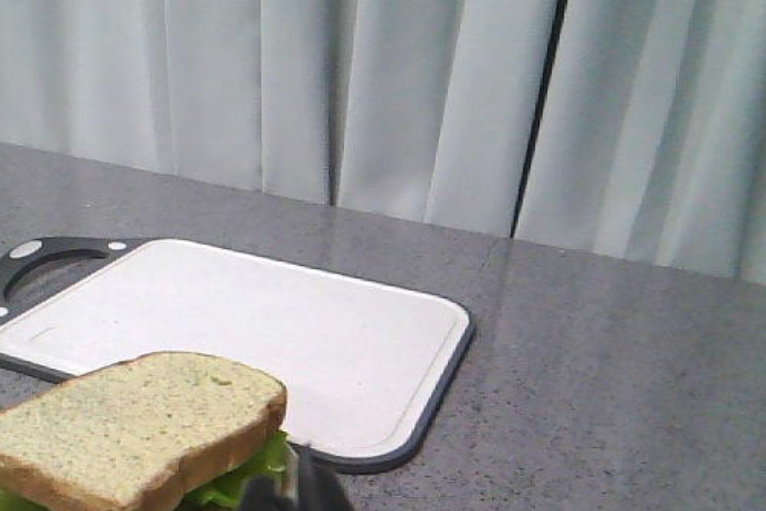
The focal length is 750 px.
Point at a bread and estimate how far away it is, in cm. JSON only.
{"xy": [107, 449], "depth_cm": 32.9}
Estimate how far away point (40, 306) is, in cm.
57.5
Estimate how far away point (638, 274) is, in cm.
69.9
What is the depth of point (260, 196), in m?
0.847
